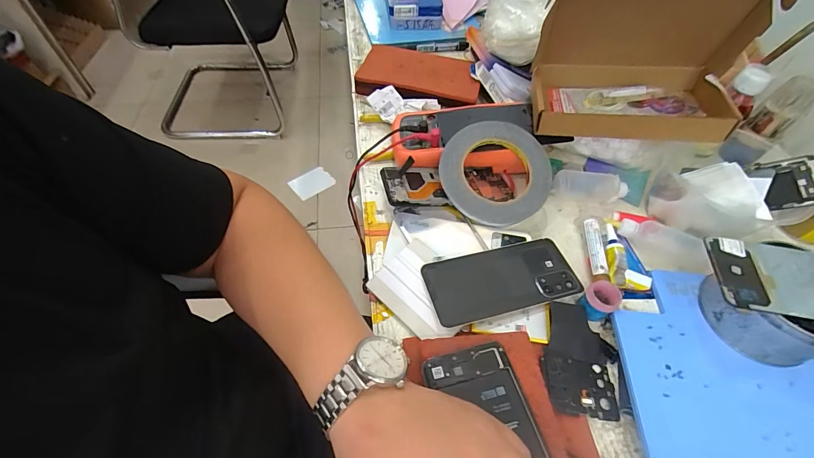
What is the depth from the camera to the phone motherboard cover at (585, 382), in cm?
32.9
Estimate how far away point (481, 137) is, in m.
0.413
